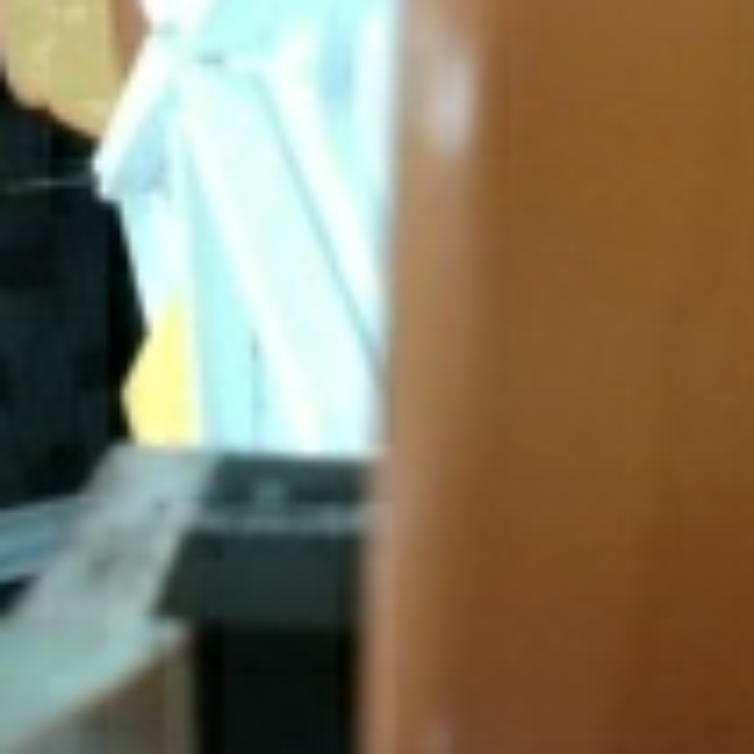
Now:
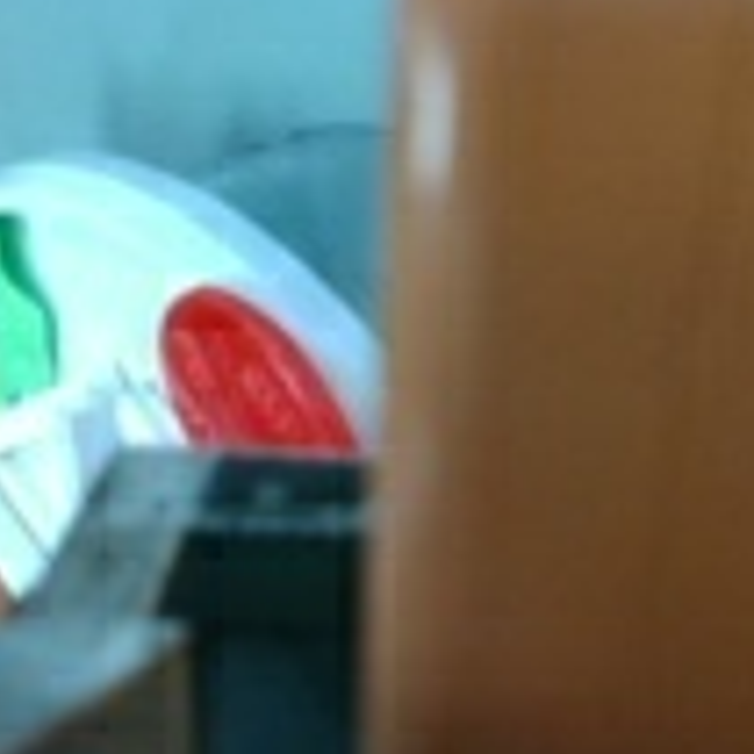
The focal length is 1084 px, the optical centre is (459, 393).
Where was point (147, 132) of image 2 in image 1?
out of view
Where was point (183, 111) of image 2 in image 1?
out of view
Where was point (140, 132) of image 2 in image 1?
out of view
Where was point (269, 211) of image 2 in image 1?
out of view
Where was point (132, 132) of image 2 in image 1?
out of view
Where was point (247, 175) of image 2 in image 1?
out of view
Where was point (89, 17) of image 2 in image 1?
out of view
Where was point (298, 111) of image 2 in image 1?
out of view
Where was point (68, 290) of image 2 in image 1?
out of view
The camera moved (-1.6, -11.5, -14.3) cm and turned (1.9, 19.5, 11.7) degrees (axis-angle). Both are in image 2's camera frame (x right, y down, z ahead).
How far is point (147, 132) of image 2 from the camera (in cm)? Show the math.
Match in image 1: out of view, so can't triangulate
Estimated depth ≈ 36.9 cm
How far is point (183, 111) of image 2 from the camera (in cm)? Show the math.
Match in image 1: out of view, so can't triangulate
Estimated depth ≈ 35.1 cm
